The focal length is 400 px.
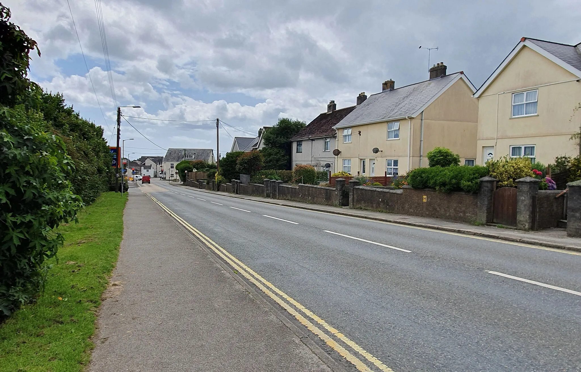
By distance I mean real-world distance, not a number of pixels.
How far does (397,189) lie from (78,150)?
54.5ft

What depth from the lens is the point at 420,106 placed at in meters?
30.1

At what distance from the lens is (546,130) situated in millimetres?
19656

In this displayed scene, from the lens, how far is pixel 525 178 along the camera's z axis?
12.7m

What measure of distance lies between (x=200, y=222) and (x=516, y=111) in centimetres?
1745

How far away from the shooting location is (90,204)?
22.3m

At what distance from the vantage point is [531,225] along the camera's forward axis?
41.5ft

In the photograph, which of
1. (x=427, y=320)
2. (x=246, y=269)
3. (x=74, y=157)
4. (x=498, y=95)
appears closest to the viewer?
(x=427, y=320)

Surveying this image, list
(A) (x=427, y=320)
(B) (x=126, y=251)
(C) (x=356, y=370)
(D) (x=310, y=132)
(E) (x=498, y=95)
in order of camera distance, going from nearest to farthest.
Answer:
(C) (x=356, y=370) < (A) (x=427, y=320) < (B) (x=126, y=251) < (E) (x=498, y=95) < (D) (x=310, y=132)

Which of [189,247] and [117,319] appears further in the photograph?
[189,247]

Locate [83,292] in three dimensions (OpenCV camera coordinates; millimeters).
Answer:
(-3185, 1646, 6148)

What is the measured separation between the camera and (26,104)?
5379 mm

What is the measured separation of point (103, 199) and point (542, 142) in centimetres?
2708

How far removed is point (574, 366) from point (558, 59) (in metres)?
20.0

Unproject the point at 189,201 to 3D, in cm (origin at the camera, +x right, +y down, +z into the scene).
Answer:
(-761, 115, 2998)

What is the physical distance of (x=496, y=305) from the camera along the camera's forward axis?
5.67 meters

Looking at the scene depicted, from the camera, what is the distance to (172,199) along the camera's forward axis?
33094 mm

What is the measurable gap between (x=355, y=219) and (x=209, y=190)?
39.2 meters

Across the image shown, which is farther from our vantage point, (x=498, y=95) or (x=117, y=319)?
(x=498, y=95)

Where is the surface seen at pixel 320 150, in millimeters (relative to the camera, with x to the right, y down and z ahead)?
(3422, -3985, 45250)

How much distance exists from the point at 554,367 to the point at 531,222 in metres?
10.1

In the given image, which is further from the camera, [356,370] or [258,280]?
[258,280]

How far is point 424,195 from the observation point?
55.7 ft
